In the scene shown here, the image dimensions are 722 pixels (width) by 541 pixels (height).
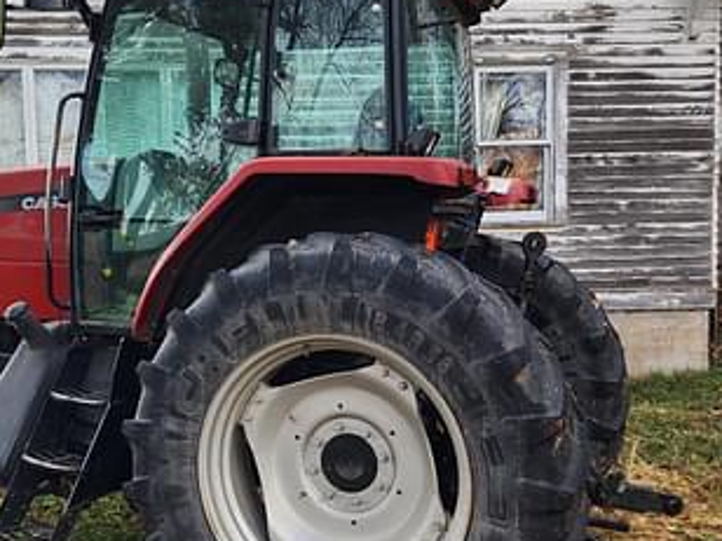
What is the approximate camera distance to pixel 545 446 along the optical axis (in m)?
2.33

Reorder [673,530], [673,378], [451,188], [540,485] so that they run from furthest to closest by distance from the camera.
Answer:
[673,378], [673,530], [451,188], [540,485]

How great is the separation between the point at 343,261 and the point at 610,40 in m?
6.94

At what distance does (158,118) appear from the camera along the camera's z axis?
10.3 ft

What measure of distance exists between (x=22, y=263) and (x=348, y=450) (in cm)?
162

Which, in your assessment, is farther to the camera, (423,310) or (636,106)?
(636,106)

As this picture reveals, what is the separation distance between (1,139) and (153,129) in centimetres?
545

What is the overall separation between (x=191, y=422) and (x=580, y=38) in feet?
23.2

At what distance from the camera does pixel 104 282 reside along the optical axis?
3217 mm

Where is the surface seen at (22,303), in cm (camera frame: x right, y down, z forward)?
(-126, 12, 328)

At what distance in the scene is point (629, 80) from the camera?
28.7ft

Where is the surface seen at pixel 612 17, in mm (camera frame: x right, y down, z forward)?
(2280, -2308, 8704)

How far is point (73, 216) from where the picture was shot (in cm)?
323

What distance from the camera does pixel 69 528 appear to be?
2.82m

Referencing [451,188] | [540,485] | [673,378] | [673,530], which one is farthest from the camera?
[673,378]

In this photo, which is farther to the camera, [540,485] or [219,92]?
[219,92]

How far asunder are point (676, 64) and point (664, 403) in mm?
3291

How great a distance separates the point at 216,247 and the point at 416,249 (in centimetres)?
73

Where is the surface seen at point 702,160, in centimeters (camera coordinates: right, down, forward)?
(315, -101, 888)

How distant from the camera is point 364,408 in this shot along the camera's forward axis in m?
2.70

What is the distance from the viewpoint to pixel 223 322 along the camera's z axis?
8.44 feet

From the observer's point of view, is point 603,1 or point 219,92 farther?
point 603,1

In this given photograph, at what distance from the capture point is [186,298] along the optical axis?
300 centimetres
